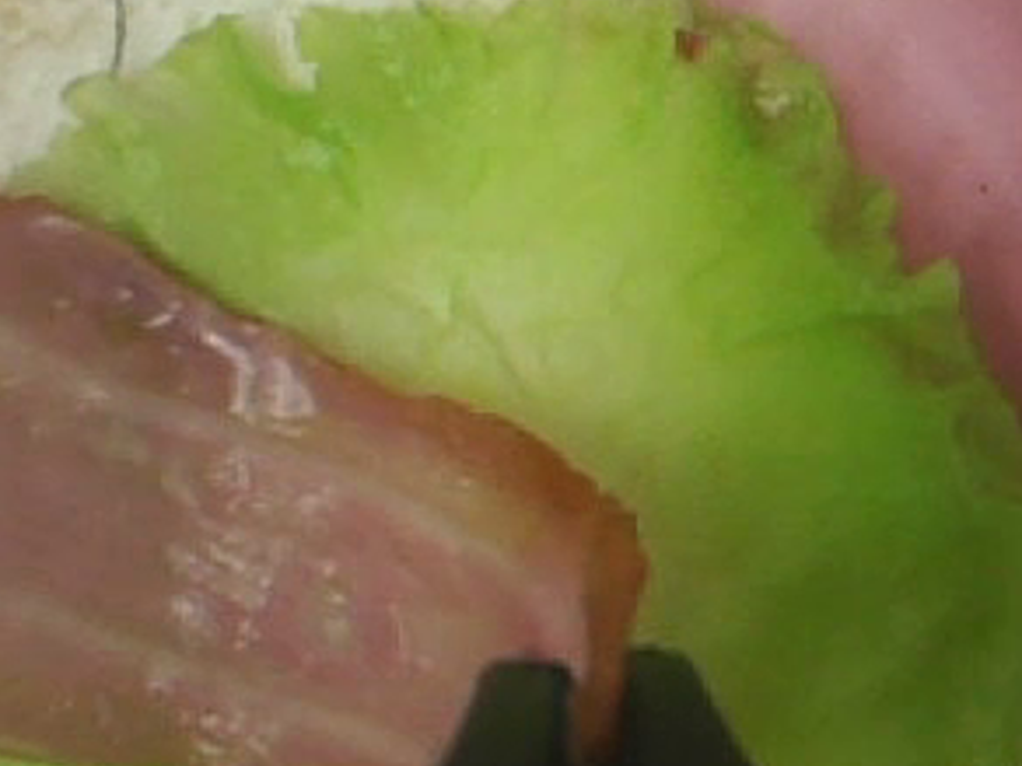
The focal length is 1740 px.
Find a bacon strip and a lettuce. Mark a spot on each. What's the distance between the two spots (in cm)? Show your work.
Bacon strip: at (15, 494), depth: about 15.3 cm
Lettuce: at (575, 215), depth: about 17.1 cm
Difference in the image plane: about 5.5 cm
Depth difference = 17.1 - 15.3 = 1.8 cm
Distance = sqrt(difference in the image plane^2 + depth difference^2) = sqrt(5.5^2 + 1.8^2) = 5.8 cm
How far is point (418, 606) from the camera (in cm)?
14.6
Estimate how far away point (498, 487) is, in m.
0.15
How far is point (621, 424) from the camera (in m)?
0.17
